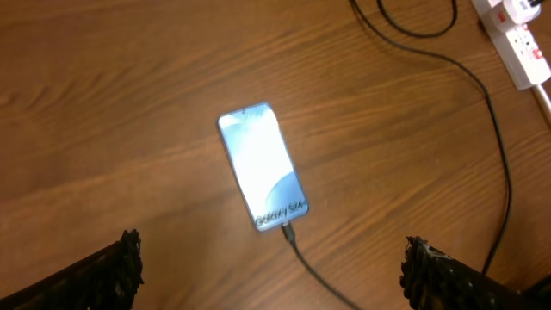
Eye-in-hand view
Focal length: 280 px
[request] Is the width of the phone @ <263, 168> too great for fingers that open to 1 inch? Return JSON.
[reply] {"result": true}
[request] Is the phone @ <263, 168> to the left or right of the socket @ <516, 35> in the image? Return JSON.
[reply] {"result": "left"}
[request] With the phone @ <263, 168> as the fixed target, is the socket @ <516, 35> moved down or up in the image? Return JSON.
[reply] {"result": "down"}
